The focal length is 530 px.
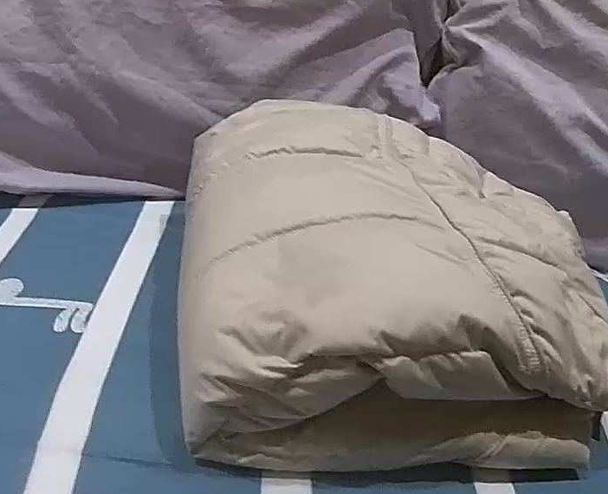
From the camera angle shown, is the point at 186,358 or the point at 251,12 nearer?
the point at 186,358

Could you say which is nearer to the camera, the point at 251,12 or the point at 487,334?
the point at 487,334

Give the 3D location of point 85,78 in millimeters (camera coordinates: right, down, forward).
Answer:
(-205, -167, 458)

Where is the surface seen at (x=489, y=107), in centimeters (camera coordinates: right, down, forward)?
(18.9, -15.3, 52.5)

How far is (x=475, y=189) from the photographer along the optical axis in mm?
373

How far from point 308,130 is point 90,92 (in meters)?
0.226

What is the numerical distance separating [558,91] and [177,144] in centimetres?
39.6

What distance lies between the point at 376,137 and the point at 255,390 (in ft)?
0.746

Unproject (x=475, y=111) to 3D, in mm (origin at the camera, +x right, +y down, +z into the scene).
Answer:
(176, -150, 533)

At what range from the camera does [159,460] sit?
0.271 m

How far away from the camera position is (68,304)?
0.372 meters

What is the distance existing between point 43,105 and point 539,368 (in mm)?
474

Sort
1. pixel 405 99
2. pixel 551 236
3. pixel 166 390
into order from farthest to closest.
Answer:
pixel 405 99 > pixel 551 236 > pixel 166 390

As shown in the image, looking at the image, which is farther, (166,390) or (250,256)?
(166,390)

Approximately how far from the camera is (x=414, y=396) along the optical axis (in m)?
0.256

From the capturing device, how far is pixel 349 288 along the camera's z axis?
0.828ft

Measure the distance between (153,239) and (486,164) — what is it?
348mm

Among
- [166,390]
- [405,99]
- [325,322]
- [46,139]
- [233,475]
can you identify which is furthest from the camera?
[405,99]

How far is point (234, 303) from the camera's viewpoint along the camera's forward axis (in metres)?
0.265

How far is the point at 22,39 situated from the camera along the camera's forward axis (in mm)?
441

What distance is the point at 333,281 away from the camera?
0.257m

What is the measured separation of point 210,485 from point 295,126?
255mm

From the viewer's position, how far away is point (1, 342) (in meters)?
0.326
